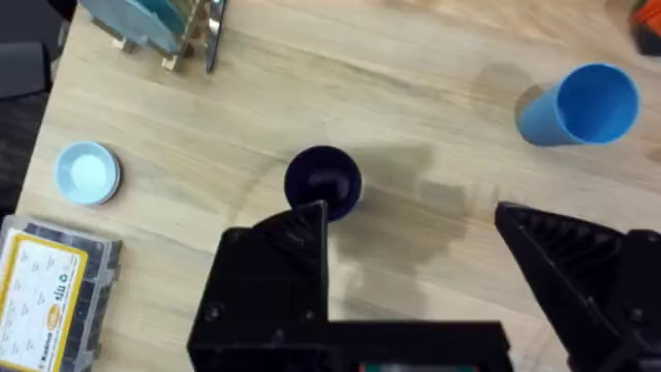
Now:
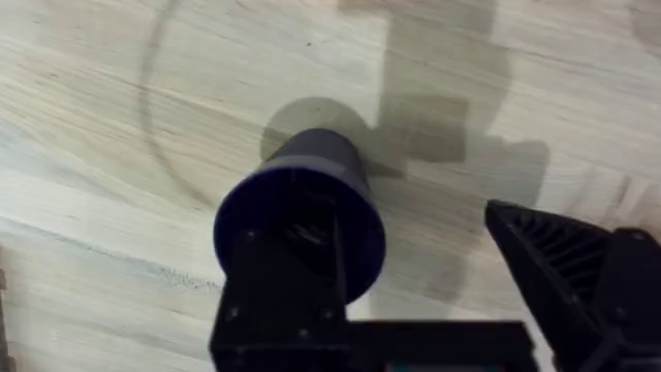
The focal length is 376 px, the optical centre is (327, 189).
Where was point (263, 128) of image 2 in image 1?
hidden
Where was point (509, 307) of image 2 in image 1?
[450, 280]
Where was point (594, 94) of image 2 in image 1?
[467, 146]
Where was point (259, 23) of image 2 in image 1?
[301, 115]
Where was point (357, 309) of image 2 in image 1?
[353, 286]
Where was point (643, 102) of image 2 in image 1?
[492, 150]
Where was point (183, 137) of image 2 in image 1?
[254, 173]
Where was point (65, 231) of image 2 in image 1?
[171, 234]
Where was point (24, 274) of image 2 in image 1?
[134, 268]
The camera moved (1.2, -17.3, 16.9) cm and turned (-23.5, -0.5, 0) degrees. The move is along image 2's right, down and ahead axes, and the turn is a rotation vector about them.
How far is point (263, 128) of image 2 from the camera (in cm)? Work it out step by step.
Same point in image 1: hidden, so can't triangulate
Depth ~ 25.1 cm
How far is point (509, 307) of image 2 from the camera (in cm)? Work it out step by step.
Same point in image 1: (450, 280)
Lens distortion: small
Corrected for the turn = (450, 280) rotated by (23.5, 0.5, 0) degrees = (452, 123)
Shift in y = 123 - 307 = -184 px
Pixels from centre = 123 - 189 = -66 px
Depth = (focal length * move down - pixels from centre * move ahead) / shift = (376 * (-17.3) - (-66) * 16.9) / (-184) = (-6504.8 - (-1115.4)) / (-184) = -5389.4 / (-184) = 29.3 cm
